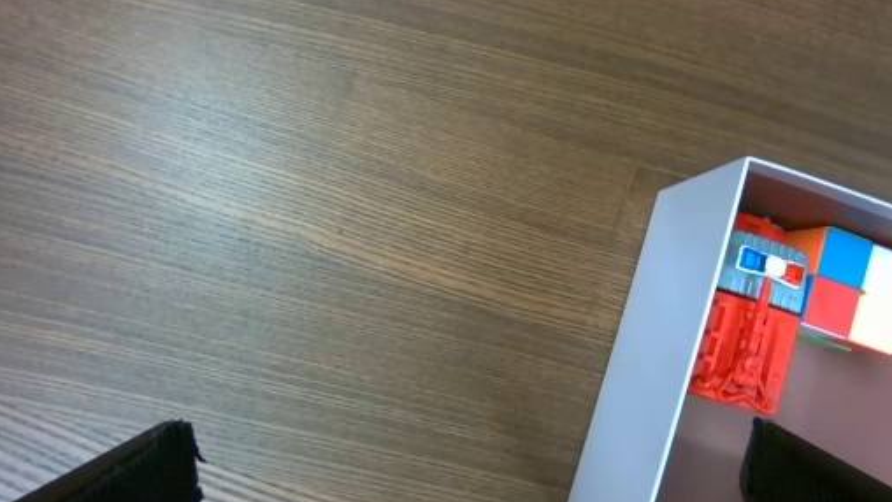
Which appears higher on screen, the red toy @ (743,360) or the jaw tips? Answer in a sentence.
The red toy @ (743,360) is higher in the 2D image.
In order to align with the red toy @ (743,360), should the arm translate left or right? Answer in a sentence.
Measured against the claw, the red toy @ (743,360) lies right.
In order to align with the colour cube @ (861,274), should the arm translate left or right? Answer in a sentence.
Measured against the claw, the colour cube @ (861,274) lies right.
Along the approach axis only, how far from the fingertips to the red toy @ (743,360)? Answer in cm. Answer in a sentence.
Along where the gripper points, the separation between its tips and the red toy @ (743,360) is 12.9 centimetres.
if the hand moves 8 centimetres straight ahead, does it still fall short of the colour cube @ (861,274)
Yes.
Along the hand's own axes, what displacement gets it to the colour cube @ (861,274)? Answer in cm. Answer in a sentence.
The hand-frame displacement from the fingertips to the colour cube @ (861,274) is 18.6 centimetres to the right, 5.7 centimetres down and 16.7 centimetres forward.
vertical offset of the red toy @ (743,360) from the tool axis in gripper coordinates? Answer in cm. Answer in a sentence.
The up/down offset of the red toy @ (743,360) from the tool axis, in gripper coordinates, is 7.9 centimetres down.
